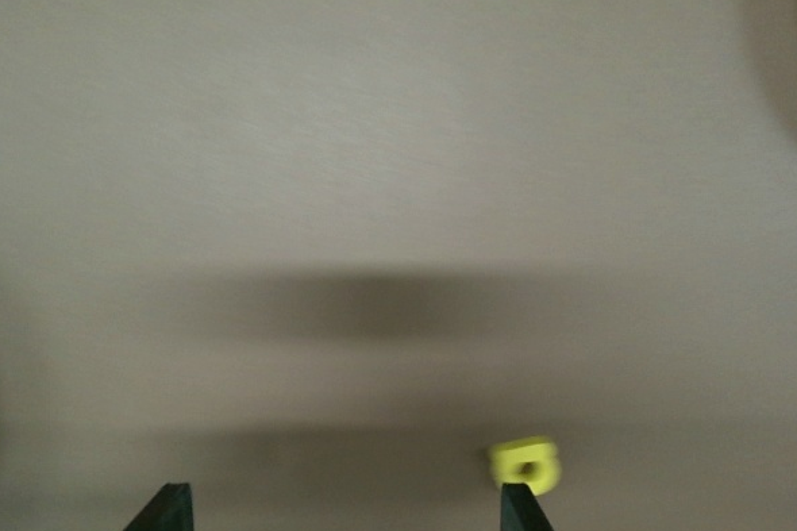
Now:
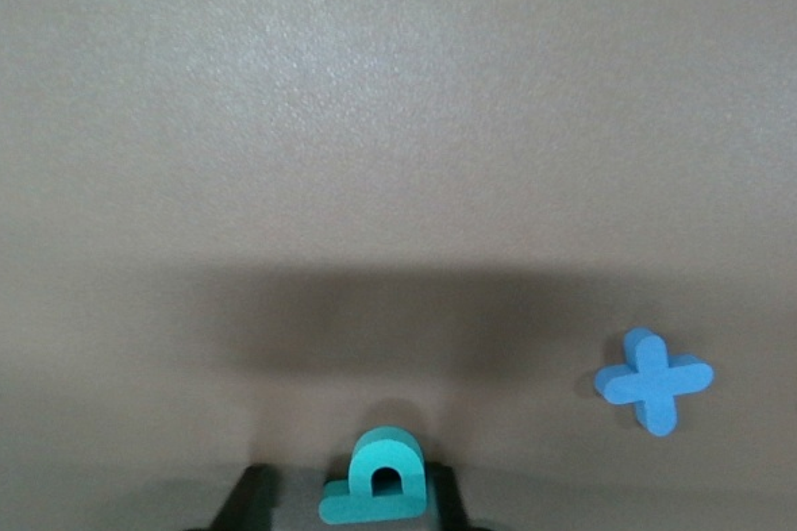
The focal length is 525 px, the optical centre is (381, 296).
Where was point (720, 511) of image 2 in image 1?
out of view
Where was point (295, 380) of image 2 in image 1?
out of view
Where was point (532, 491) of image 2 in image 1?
out of view
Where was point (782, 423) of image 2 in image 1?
out of view
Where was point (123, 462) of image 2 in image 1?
out of view
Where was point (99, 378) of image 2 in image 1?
out of view
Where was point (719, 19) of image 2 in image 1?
[785, 431]
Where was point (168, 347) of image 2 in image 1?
out of view
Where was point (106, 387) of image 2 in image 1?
out of view
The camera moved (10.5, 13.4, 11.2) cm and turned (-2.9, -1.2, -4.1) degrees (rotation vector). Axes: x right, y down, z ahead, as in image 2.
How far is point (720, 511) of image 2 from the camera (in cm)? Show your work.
Match in image 1: out of view, so can't triangulate
Depth: about 16.0 cm
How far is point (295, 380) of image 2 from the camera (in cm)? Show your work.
Match in image 1: out of view, so can't triangulate
Depth: about 14.9 cm
